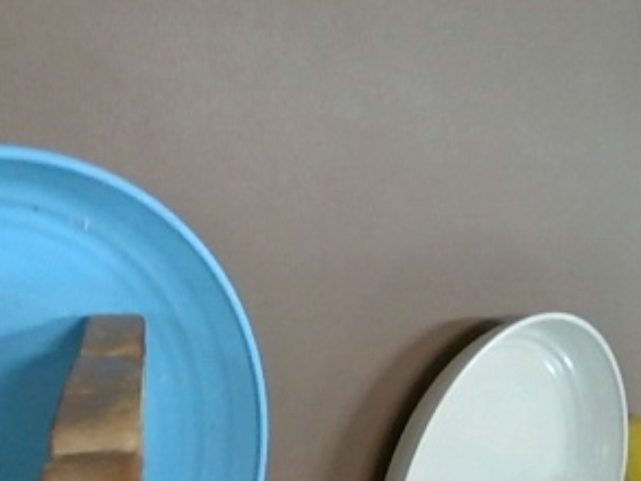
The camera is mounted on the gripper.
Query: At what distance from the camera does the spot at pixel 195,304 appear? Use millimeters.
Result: It's 285 millimeters away.
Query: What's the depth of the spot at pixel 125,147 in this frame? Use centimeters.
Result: Around 27.7 centimeters.
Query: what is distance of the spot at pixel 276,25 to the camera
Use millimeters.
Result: Its depth is about 318 millimeters.
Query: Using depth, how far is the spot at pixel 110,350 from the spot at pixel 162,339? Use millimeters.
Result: Just about 66 millimeters.
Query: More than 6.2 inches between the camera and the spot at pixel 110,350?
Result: Yes
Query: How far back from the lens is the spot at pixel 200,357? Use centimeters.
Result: Approximately 28.7 centimeters.
